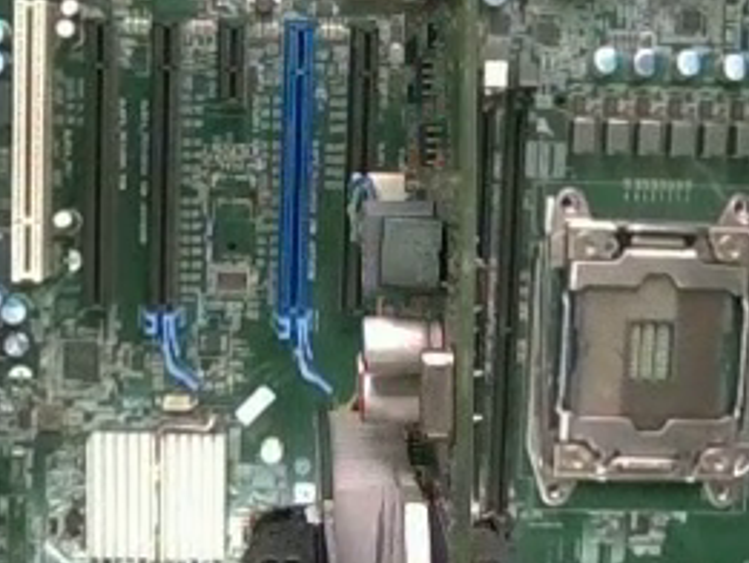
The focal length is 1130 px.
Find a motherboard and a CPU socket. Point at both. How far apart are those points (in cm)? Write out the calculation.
Motherboard: pixel (202, 162), depth ≈ 35.6 cm
CPU socket: pixel (647, 314), depth ≈ 36.3 cm
Gap in the image plane ≈ 15.0 cm
Depth gap = 36.3 − 35.6 = 0.7 cm
Total distance = √(gap in the image plane² + depth gap²) = √(15.0² + 0.7²) = 15.0 cm
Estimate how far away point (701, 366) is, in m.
0.36
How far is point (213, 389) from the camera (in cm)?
36.2
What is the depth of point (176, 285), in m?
0.36
